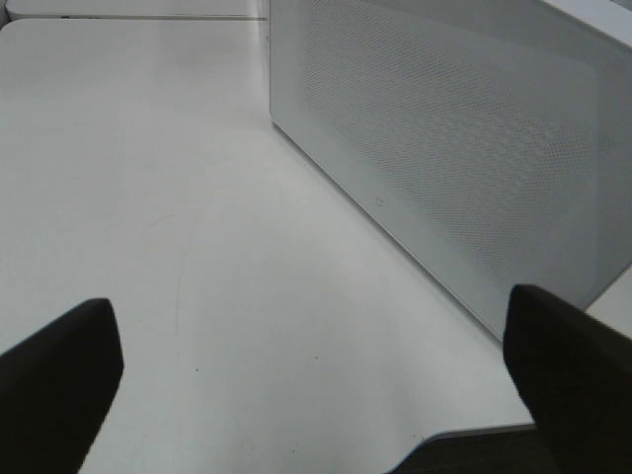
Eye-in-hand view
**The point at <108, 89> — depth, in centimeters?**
about 56.8 cm

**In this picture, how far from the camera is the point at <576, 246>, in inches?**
about 11.2 in

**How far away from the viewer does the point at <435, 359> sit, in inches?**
about 15.0 in

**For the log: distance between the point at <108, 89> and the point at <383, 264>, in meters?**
about 0.379 m

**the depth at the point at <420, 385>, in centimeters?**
about 36.8 cm

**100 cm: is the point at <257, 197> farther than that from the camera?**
no

